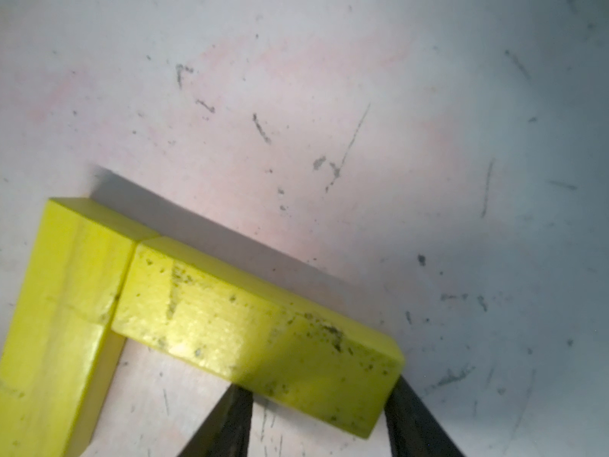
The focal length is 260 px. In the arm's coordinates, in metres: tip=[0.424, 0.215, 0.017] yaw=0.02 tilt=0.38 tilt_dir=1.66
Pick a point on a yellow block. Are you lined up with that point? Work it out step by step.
Yellow block: pixel (258, 336)
Going straight down, the gripper lands at: (311, 383)
Offset right in the picture: about -0.018 m
Offset up in the picture: about 0.021 m
Picture right, in the arm's axes = (cos(yaw), sin(yaw)) = (cos(0.02), sin(0.02)) = (1.000, 0.020)
Picture up, in the arm's axes = (-sin(yaw), cos(yaw)) = (-0.020, 1.000)
Move = offset right * picture right + offset up * picture up = -0.018 * (1.000, 0.020) + 0.021 * (-0.020, 1.000) = (-0.018, 0.021) m
Target = tip + move = (0.424, 0.215) + (-0.018, 0.021) = (0.406, 0.236) m
Length of the move = sqrt((-0.018)^2 + 0.021^2) = 0.028 m
Lined up (within 0.02 m)? 0.028 >= 0.02, so no
